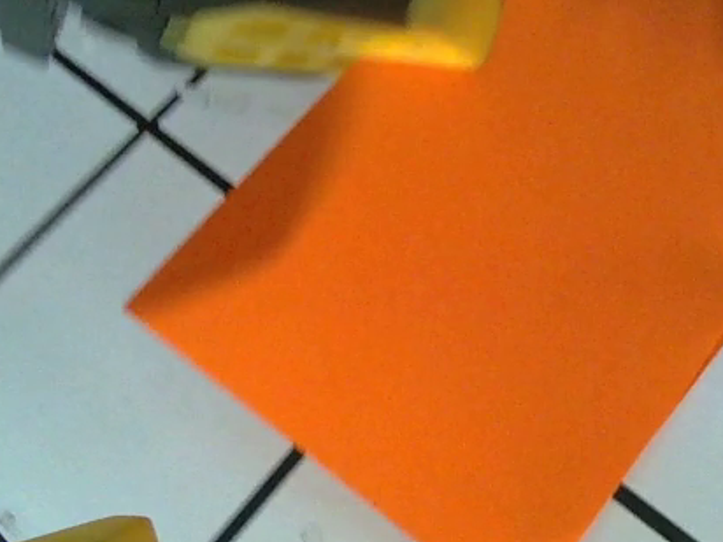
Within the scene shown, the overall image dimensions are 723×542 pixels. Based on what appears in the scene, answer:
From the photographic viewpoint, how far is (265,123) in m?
0.199

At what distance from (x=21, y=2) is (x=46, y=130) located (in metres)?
0.107

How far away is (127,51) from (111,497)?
13.3 cm

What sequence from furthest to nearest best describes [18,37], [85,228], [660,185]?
[85,228]
[660,185]
[18,37]

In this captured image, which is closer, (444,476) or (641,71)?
(444,476)

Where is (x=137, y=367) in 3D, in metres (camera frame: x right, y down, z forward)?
(-0.056, 0.024, 0.179)

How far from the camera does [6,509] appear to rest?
0.172 meters

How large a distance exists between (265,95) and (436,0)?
0.302 ft

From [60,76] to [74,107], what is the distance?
0.56 inches

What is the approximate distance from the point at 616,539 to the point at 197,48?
4.91 inches

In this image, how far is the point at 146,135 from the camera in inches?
8.14

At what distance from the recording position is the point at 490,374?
0.147 metres

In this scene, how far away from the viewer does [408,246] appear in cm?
15.3

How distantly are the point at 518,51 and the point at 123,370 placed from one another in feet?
0.412

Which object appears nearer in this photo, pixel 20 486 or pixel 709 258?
pixel 709 258

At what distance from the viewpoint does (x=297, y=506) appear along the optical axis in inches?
6.13

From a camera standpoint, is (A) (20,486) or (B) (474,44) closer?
(B) (474,44)

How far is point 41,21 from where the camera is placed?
0.123 meters

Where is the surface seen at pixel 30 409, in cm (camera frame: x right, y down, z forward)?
(-8.3, 3.5, 18.1)

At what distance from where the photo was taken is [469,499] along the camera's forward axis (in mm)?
141

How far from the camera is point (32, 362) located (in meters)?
0.186

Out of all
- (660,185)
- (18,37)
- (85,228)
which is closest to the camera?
(18,37)

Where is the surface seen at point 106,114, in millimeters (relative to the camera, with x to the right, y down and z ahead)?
(-75, -46, 213)
